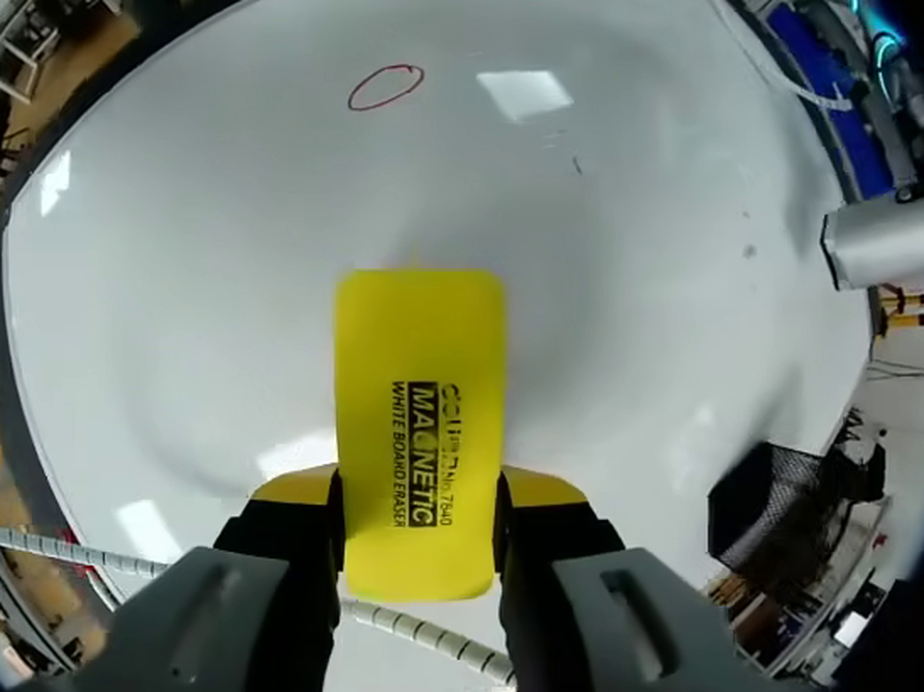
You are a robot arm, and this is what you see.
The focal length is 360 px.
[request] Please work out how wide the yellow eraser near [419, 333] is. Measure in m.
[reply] The yellow eraser near [419, 333]: about 0.044 m.
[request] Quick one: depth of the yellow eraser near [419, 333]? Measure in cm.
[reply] I'd say 9.3 cm.
